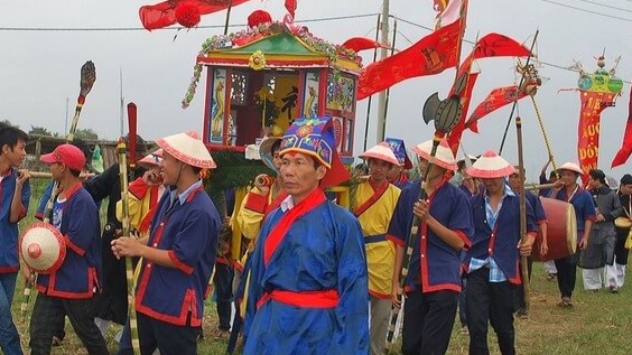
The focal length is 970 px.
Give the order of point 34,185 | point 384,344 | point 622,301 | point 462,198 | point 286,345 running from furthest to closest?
point 34,185, point 622,301, point 384,344, point 462,198, point 286,345

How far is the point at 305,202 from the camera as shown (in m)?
4.50

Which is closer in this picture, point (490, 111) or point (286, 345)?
point (286, 345)

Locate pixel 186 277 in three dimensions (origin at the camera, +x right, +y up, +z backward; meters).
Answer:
(-0.71, -0.55, -5.37)

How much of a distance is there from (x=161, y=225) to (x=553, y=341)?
5.77 m

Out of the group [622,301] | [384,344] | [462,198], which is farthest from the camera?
[622,301]

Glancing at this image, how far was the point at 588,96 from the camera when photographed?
18166 millimetres

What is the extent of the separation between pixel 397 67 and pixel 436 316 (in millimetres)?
3275

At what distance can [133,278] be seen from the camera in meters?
5.79

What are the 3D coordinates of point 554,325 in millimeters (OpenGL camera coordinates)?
(2759, -1714, -11150)

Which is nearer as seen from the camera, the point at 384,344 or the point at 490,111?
the point at 384,344

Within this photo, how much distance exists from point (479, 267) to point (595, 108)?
11.3 metres

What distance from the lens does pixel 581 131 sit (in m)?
17.7

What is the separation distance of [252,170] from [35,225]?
2293 mm

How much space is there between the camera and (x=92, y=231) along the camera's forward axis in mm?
6712

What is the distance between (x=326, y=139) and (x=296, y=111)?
15.9ft

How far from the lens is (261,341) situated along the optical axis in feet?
14.5

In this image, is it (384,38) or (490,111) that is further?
(384,38)

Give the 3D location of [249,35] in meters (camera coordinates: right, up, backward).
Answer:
(-0.61, 1.30, -8.85)

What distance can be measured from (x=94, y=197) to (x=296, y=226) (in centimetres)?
358

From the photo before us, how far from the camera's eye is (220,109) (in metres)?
8.94

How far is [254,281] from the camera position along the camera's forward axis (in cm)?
463

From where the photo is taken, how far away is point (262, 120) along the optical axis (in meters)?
9.64
